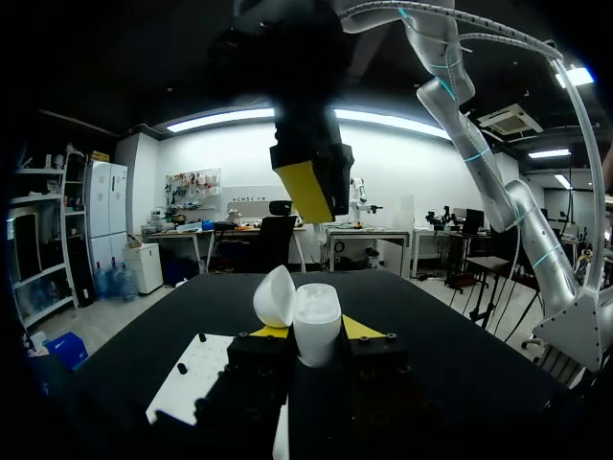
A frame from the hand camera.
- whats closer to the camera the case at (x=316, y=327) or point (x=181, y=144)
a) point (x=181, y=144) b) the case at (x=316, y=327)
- b)
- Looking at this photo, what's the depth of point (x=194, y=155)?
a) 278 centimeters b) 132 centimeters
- a)
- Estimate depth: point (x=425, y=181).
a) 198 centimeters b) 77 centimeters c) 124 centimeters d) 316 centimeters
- d)
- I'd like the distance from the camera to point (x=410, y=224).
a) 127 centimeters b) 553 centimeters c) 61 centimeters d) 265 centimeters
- d)
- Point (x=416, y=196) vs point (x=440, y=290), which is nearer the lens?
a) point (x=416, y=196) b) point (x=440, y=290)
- b)
